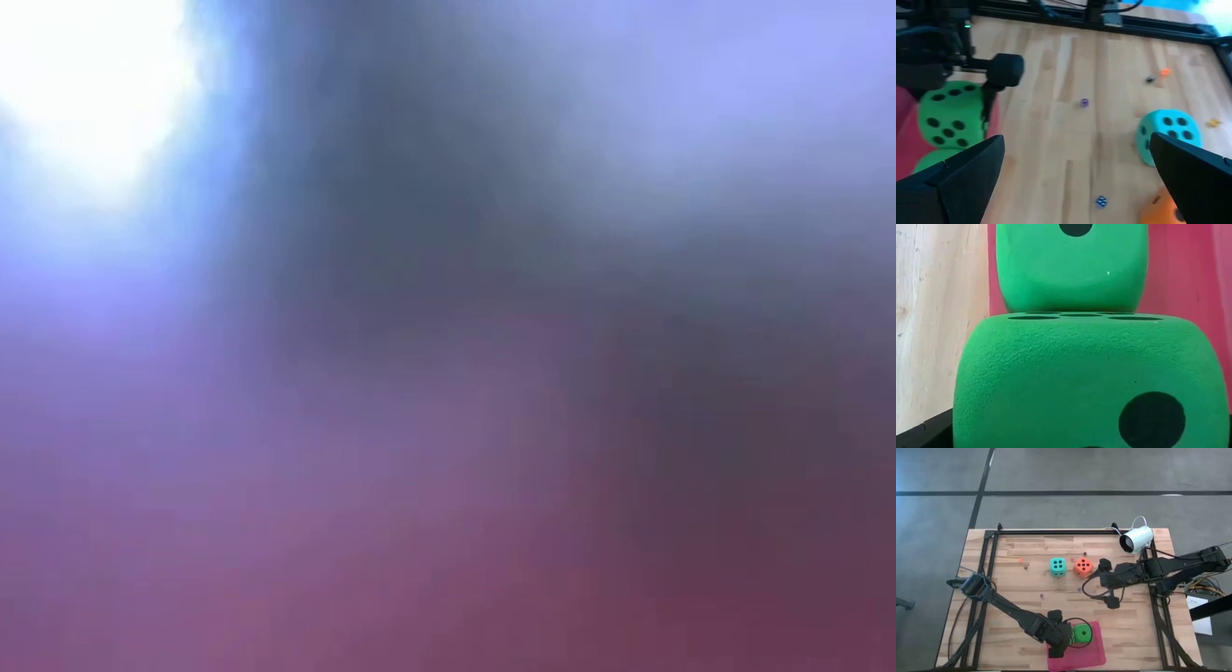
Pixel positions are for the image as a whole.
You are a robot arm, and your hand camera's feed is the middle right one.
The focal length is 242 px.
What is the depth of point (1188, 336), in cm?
6.3
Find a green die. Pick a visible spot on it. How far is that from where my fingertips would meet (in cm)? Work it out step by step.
Where the fingertips would meet: at (1081, 402), depth ~ 11.0 cm
Green die: at (1090, 403), depth ~ 6.1 cm
Forward = object depth - fingertip depth = 6.1 - 11.0 = -4.9 cm
Right of the fingertips ~ -0.2 cm
Down from the fingertips ~ -0.8 cm
Straight-line distance = sqrt(forward**2 + right**2 + down**2) = sqrt((-4.9)**2 + (-0.2)**2 + (-0.8)**2) = 5.0 cm
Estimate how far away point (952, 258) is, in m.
0.198
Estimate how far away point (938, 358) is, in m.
0.189
